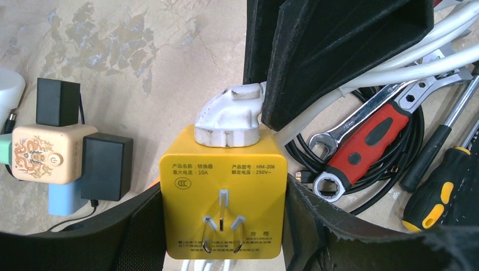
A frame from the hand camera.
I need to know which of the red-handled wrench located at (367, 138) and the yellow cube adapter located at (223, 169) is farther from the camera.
It would be the red-handled wrench.

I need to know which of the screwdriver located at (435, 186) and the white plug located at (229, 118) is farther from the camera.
It would be the screwdriver.

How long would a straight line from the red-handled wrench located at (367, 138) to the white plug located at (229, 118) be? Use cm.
Around 19.8 centimeters.

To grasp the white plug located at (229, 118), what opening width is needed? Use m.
Looks like 0.030 meters.

